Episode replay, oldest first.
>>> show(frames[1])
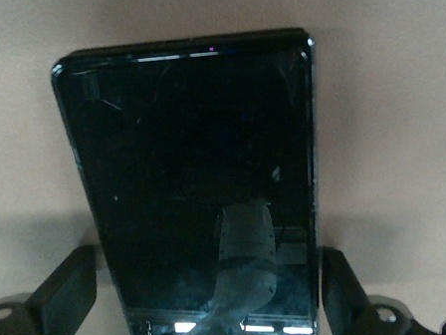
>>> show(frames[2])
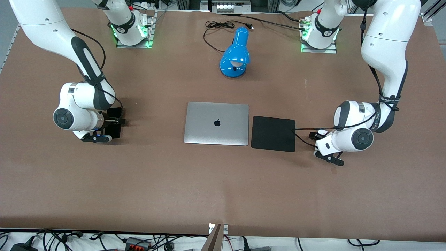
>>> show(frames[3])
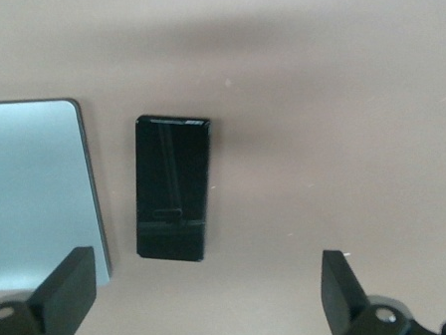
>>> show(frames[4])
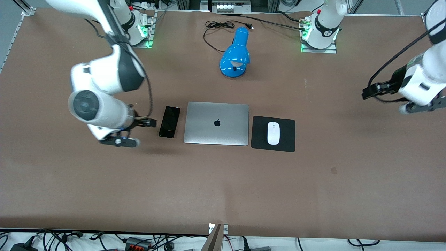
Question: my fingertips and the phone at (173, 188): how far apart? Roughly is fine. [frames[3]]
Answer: 229 millimeters.

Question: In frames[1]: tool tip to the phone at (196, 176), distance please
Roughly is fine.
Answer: 63 millimeters.

